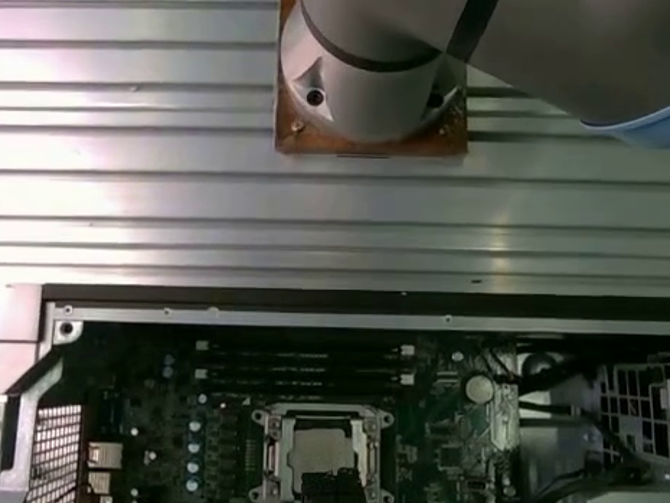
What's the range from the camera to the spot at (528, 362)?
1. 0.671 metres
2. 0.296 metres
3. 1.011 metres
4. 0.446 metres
4
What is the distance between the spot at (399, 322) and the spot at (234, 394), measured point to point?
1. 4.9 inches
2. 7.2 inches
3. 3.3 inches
2
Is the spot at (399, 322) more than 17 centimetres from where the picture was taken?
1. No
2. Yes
2
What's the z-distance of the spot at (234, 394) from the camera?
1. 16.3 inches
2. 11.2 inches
1
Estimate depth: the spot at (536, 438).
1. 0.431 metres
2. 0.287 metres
1
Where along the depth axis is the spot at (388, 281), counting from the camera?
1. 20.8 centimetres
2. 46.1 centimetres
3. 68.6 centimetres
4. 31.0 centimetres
2
